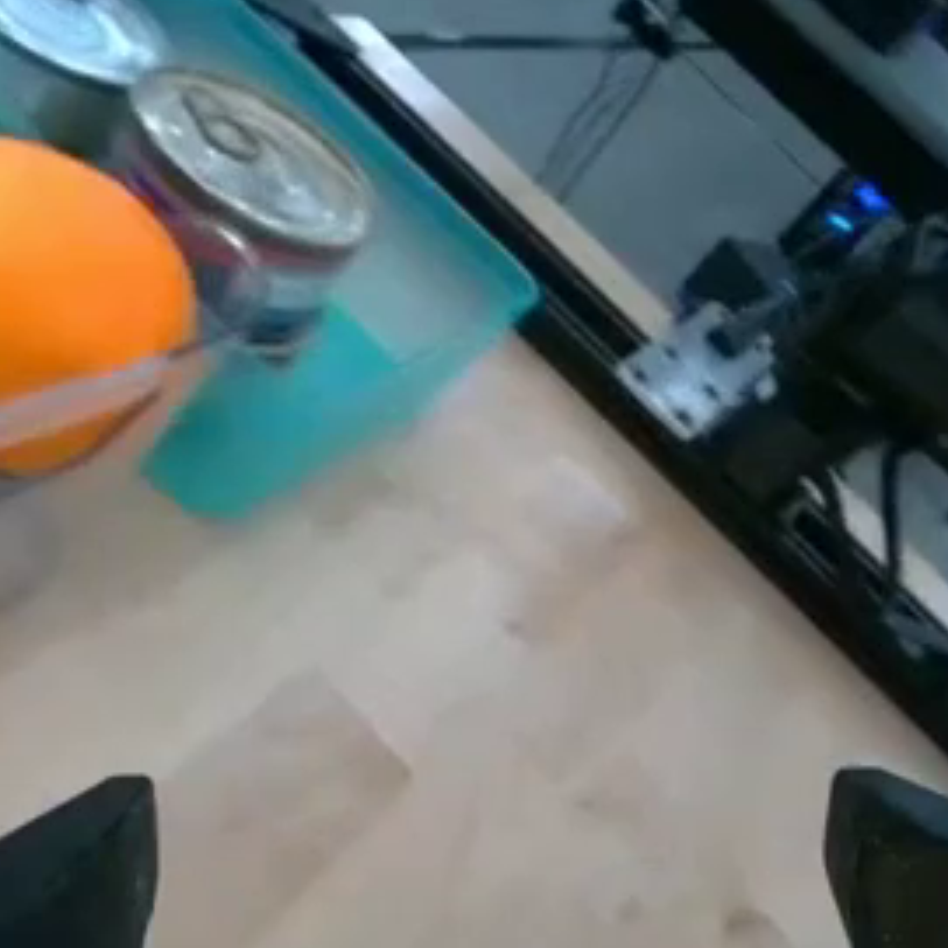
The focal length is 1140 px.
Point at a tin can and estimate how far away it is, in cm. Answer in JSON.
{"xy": [225, 159], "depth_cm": 34.7}
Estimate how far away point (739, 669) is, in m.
0.493
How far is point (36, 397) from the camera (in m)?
0.210
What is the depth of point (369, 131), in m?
0.474
